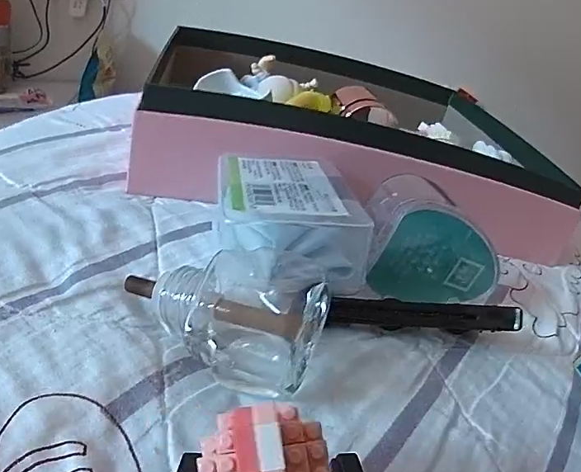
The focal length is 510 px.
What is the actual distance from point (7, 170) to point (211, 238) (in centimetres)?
12.4

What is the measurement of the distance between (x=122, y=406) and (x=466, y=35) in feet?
5.16

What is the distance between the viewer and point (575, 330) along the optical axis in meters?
0.25

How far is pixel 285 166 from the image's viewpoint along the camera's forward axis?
9.59 inches

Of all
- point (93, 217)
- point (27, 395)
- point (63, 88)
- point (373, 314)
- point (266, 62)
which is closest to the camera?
point (27, 395)

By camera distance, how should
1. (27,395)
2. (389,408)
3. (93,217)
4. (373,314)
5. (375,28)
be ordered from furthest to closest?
(375,28)
(93,217)
(373,314)
(389,408)
(27,395)

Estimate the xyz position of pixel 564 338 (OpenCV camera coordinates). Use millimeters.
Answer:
(147, 48, 240)

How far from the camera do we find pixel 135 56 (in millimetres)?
1332

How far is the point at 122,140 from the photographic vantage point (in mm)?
312

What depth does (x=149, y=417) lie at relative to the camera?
136mm

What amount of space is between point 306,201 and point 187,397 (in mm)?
92

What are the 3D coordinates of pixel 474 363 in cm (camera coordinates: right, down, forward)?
(7.9, 5.2, 20.2)

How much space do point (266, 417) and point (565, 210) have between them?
288 millimetres

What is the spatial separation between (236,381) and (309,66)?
37.4 cm

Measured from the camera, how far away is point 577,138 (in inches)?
64.63

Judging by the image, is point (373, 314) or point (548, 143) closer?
point (373, 314)

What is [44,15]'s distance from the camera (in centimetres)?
120.2

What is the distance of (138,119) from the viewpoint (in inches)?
9.50

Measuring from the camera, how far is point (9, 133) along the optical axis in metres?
0.29

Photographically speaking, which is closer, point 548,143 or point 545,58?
point 545,58

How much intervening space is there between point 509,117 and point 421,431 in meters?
1.65

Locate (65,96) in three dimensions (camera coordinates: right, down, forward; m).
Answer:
(-0.557, -0.375, 1.176)

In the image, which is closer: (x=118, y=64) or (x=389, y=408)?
(x=389, y=408)
